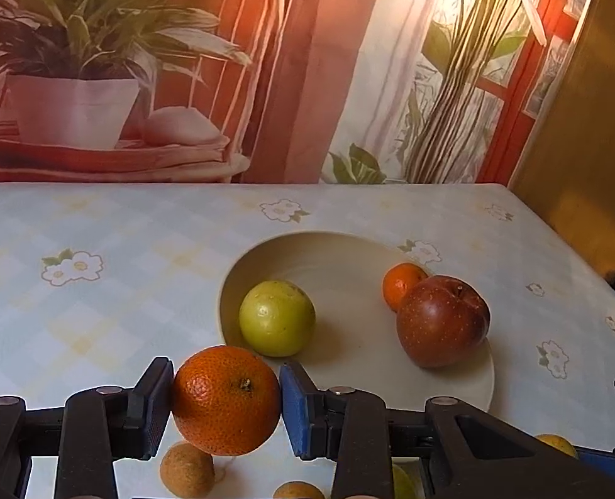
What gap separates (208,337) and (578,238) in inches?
30.66

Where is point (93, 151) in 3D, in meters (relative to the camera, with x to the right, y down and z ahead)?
(-0.228, -0.108, 0.465)

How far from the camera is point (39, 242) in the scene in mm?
311

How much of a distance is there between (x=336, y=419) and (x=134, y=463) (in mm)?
155

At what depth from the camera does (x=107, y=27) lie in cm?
39.1

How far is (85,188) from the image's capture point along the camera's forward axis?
0.380 m

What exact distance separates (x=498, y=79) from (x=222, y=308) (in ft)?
1.882

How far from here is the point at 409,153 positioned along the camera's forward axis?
67.3 cm

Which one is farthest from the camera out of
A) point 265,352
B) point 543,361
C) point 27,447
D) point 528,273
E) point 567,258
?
point 567,258

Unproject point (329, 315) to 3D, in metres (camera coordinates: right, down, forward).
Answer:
(0.016, 0.046, 0.331)

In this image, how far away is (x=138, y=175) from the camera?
19.85 inches

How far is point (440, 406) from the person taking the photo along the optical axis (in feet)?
0.325

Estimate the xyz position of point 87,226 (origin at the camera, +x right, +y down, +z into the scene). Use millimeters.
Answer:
(-171, -19, 341)

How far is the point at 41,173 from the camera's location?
1.495ft

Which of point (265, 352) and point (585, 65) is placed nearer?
point (265, 352)

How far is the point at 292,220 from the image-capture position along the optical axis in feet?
1.389

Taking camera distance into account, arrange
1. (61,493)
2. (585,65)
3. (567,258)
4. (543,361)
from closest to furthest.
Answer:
(61,493) → (543,361) → (567,258) → (585,65)

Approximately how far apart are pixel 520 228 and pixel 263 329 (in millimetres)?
424

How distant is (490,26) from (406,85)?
0.158 meters

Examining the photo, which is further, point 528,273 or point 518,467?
point 528,273

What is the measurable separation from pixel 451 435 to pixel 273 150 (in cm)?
52.4

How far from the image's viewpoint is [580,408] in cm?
33.4
